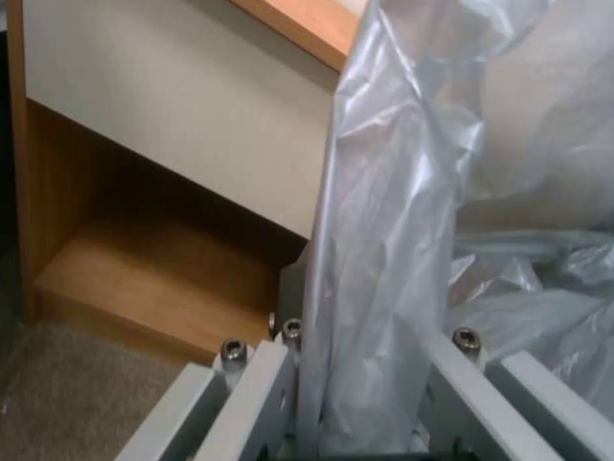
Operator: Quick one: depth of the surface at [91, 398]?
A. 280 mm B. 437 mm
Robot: B
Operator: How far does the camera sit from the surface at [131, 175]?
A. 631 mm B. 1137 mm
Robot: A
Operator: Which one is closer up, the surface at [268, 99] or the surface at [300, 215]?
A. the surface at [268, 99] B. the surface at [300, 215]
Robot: A
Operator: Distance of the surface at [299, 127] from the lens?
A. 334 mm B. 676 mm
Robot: A
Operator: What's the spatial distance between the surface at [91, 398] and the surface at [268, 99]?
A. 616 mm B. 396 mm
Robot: B
